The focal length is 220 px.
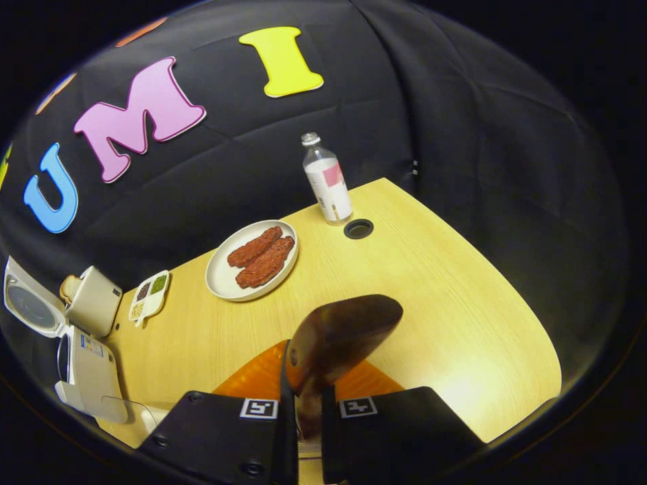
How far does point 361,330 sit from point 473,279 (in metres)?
0.265

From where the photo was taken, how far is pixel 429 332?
0.214m

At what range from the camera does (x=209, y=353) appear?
26.8cm

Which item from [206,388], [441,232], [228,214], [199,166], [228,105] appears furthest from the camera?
[228,214]

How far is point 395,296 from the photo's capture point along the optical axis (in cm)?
26.8

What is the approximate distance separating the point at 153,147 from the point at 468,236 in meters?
1.031

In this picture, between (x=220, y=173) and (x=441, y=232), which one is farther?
(x=220, y=173)

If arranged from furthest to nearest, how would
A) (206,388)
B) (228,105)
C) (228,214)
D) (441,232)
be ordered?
(228,214) → (228,105) → (441,232) → (206,388)

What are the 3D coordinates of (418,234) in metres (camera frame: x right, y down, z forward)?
(0.158, -0.015, 0.336)

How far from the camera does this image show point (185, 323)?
329mm

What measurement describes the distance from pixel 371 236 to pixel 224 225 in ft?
1.396

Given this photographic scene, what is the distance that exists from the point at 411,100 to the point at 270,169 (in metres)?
0.524

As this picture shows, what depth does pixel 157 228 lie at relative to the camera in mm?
495

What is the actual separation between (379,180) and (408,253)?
27.1 centimetres

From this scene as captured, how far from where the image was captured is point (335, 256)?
14.11 inches

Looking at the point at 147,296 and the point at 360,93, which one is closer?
the point at 147,296

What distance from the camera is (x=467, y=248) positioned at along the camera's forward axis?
0.923 feet

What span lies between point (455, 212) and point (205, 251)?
860 mm

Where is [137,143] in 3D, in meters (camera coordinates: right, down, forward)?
(-0.460, -0.295, 0.336)

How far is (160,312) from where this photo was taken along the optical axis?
14.67 inches

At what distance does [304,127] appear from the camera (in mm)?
506

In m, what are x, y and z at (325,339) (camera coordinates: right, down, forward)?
(0.001, 0.035, 0.062)

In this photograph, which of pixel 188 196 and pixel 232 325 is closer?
pixel 232 325
